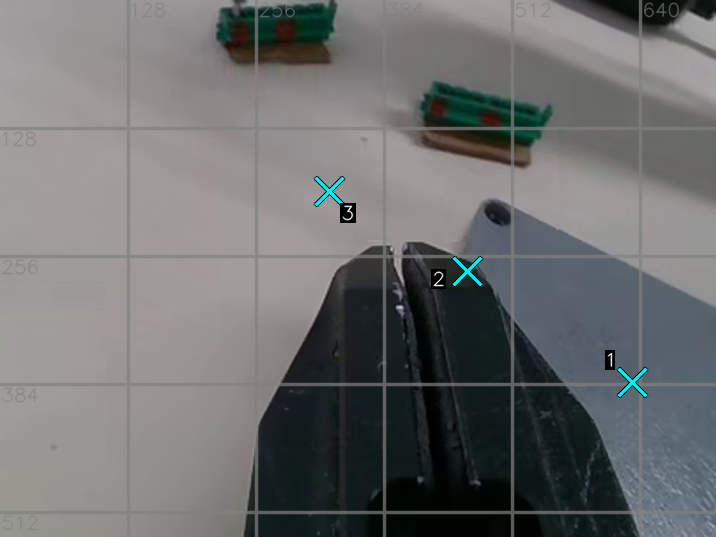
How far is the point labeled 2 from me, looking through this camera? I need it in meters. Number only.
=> 0.082
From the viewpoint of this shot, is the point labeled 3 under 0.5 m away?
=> Yes.
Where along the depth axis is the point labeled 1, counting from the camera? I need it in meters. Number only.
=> 0.143
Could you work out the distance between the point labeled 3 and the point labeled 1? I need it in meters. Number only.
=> 0.121
